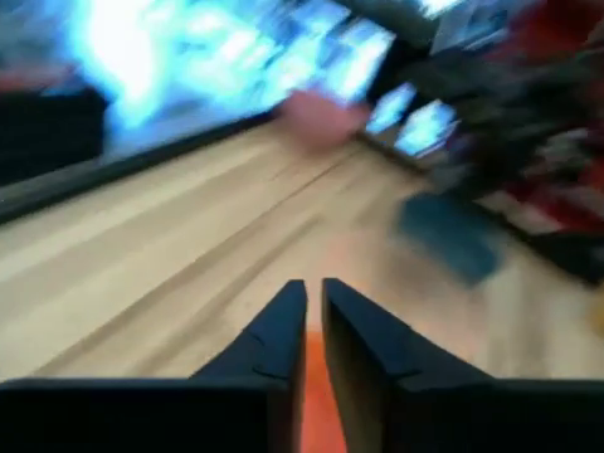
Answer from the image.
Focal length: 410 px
Prompt: Camera distance of the spot at (166, 101)?
Response: 1980 mm

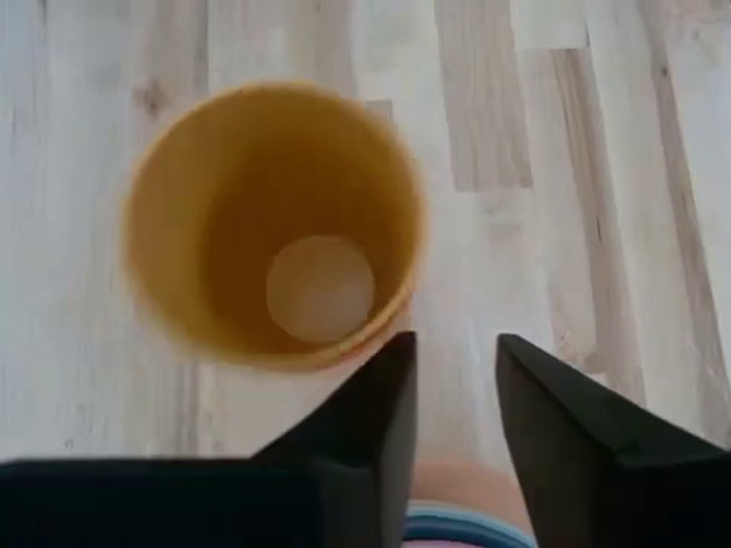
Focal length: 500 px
Prompt: Camera distance of the spot at (559, 194)?
Response: 285 mm

